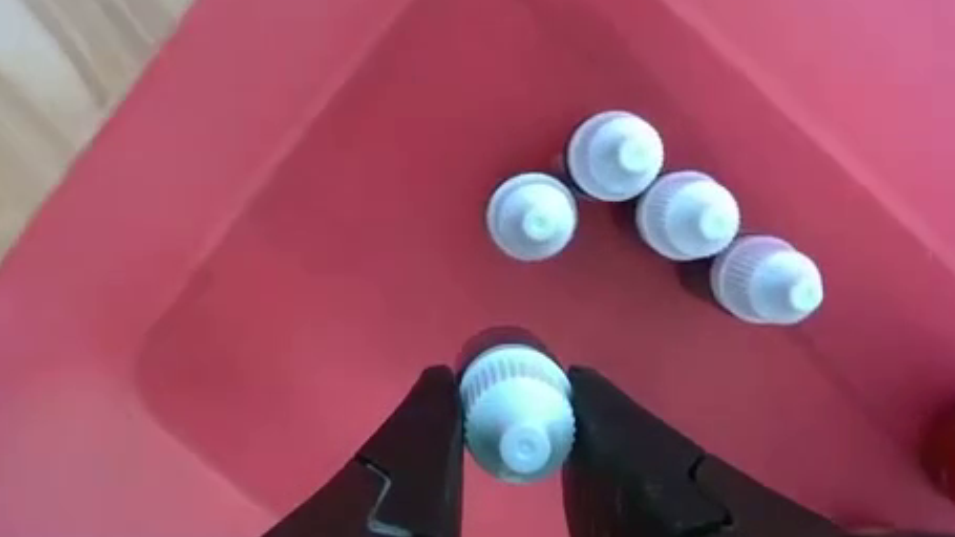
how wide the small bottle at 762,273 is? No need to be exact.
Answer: 2 cm.
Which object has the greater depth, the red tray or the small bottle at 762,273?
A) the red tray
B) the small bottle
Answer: A
